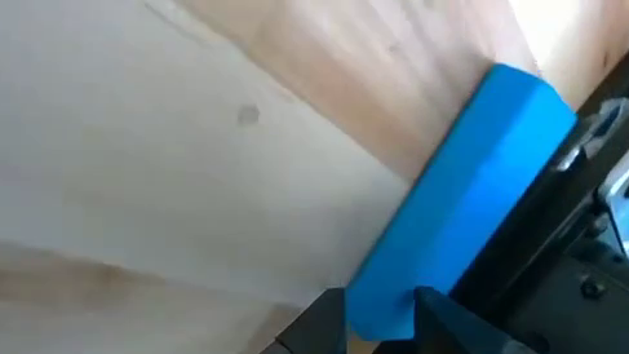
est. length of the blue block at (515, 120): 79 mm
range to the blue block at (515, 120): 98 mm
